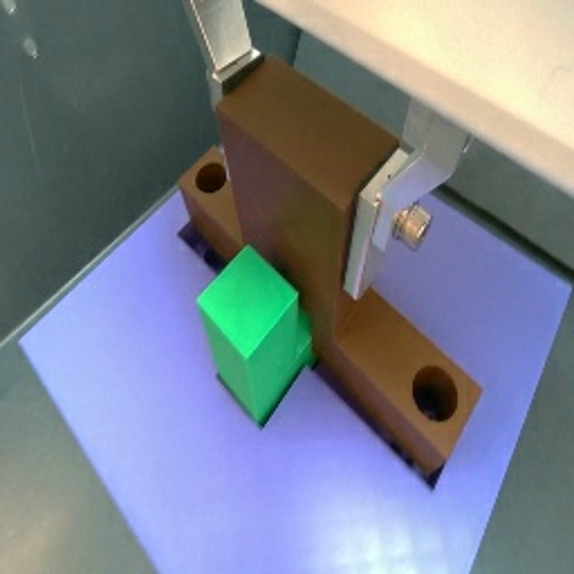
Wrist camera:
distance from camera to point (x=368, y=384): 161 mm
depth at point (x=328, y=288): 137 mm
point (x=368, y=384)–point (x=99, y=337) distance: 147 mm
nearer item, point (x=467, y=543) vs point (x=548, y=308): Point (x=467, y=543)
viewer distance to point (x=332, y=274): 129 mm
distance camera to point (x=117, y=319): 201 mm
viewer distance to point (x=99, y=337): 196 mm
